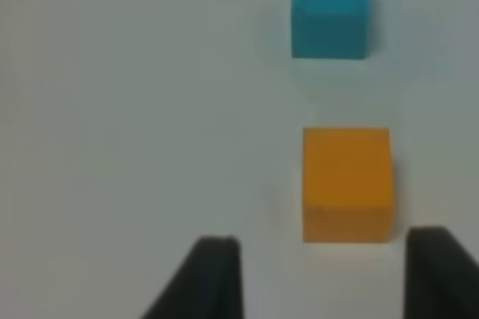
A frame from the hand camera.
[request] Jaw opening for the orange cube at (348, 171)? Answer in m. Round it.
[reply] About 0.04 meters
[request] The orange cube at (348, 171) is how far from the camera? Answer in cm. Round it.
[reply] About 35 centimeters
